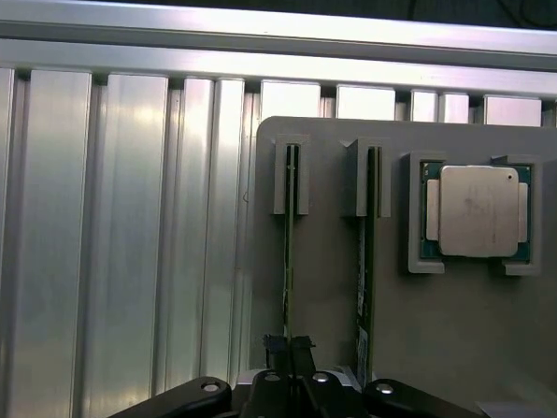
**Question:** How far is the ram seen at 290,264 from where the picture was taken, in cm? Use a full sentence.
**Answer:** The distance between the lens and the ram seen at 290,264 is 16.1 cm.

**Question:** From the camera's point of view, is the point at 378,196 more than 30 cm away? (yes/no)
**Answer:** no

**Question:** distance from camera to the grey holder seen at 327,292, in cm? Use a full sentence.
**Answer:** In camera coordinates, the grey holder seen at 327,292 has a depth of 18.3 cm.

**Question:** What depth would a depth sensor at the camera report for the ribbed metal table seen at 113,245, in cm? Use a full sentence.
**Answer:** In this image, the depth of the ribbed metal table seen at 113,245 is roughly 18.6 cm.

**Question:** How far off is the point at 170,69 from whoever took this picture, in cm? Use a full sentence.
**Answer:** From the lens, the point at 170,69 is about 19.0 cm away.

**Question:** When you look at this photo, can you tell me which of the two, the point at 551,19 or the point at 41,227, is positioned farther away from the camera that took it? Use a full sentence.
**Answer:** Checking the point at 551,19 against the point at 41,227, the farther from the camera turns out to be the point at 551,19.

**Question:** From this vantage point, how far off is the point at 497,214, in cm? Use a full sentence.
**Answer:** The image puts the point at 497,214 at a depth of 17.4 cm.

**Question:** i need the depth for the point at 355,158
(in cm) Use a full sentence.
**Answer:** The distance between the lens and the point at 355,158 is 16.8 cm.

